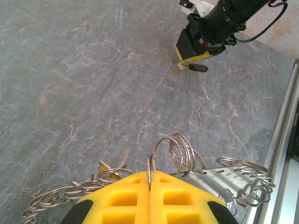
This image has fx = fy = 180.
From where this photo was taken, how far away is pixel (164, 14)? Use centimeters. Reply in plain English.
About 55 cm from the camera.
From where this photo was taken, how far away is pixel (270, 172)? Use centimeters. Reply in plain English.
About 31 cm from the camera.
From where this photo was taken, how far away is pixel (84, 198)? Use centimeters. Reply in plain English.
About 7 cm from the camera.
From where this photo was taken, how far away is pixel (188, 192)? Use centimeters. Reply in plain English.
About 7 cm from the camera.
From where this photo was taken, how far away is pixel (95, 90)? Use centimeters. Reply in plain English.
About 34 cm from the camera.
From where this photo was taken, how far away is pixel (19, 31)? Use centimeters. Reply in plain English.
About 40 cm from the camera.
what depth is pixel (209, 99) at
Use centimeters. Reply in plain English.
It's about 38 cm away.
